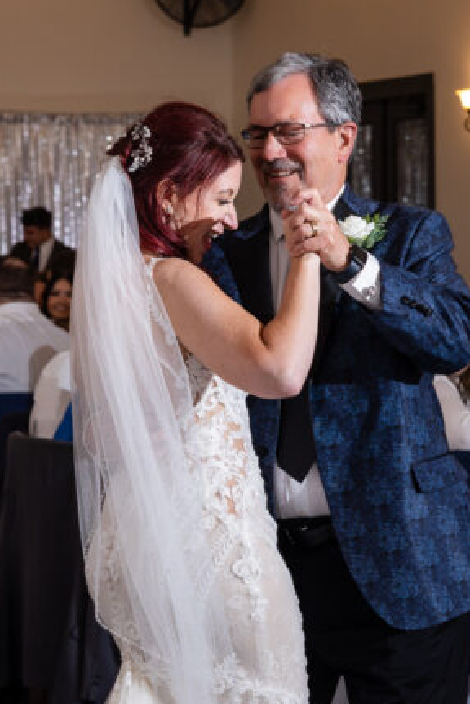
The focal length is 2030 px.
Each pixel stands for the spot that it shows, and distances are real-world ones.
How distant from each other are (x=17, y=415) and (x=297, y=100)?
3.37 m

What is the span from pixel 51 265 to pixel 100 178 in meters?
5.67

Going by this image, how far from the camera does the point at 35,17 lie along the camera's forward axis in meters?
14.5

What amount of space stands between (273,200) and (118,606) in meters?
0.69

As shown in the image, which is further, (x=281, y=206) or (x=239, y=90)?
(x=239, y=90)

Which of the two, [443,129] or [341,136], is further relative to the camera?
[443,129]

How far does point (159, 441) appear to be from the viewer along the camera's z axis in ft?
10.3

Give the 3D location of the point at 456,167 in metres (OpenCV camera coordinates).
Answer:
(1.31, -1.09, 12.08)

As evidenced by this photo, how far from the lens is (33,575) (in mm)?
5437

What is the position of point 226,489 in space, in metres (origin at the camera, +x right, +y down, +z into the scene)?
(-0.01, 0.21, 3.16)

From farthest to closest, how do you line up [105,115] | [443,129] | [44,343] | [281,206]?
[105,115], [443,129], [44,343], [281,206]

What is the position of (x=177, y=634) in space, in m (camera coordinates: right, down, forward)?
(-0.09, 0.43, 3.12)

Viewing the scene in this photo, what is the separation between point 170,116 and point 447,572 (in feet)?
2.73

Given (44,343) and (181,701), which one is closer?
(181,701)

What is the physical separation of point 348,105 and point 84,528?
807 mm

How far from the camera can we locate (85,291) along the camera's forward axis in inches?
123

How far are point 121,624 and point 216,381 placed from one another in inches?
16.3

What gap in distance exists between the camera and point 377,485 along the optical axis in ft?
10.4

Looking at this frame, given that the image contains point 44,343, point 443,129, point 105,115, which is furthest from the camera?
point 105,115

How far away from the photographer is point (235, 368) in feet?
9.87

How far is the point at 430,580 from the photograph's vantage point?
3169 mm

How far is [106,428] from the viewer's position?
3.14 metres

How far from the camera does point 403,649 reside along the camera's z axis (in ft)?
10.5
